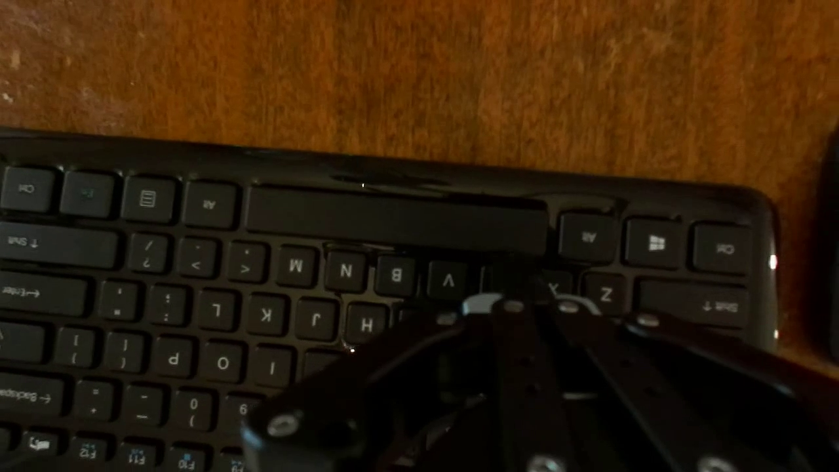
What's the minimum gripper opening that fits around the letter key at (265, 314)? -> Just about 1.3 centimetres.
how far away is the letter key at (265, 314) from the camera in this shot -> 17.9 centimetres, roughly.
